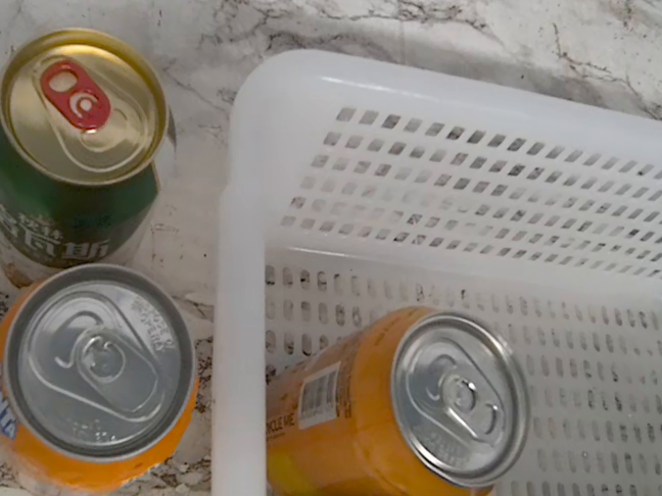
estimated depth of point [535, 277]: 412 mm
measured depth of point [397, 352]: 225 mm
point [397, 182] distance from lens: 329 mm
depth at point [595, 262]: 412 mm
camera-nearest of point [383, 23] and point [133, 214]: point [133, 214]
depth to point [660, 219]: 388 mm
point [397, 352] / point [595, 262] distance: 226 mm
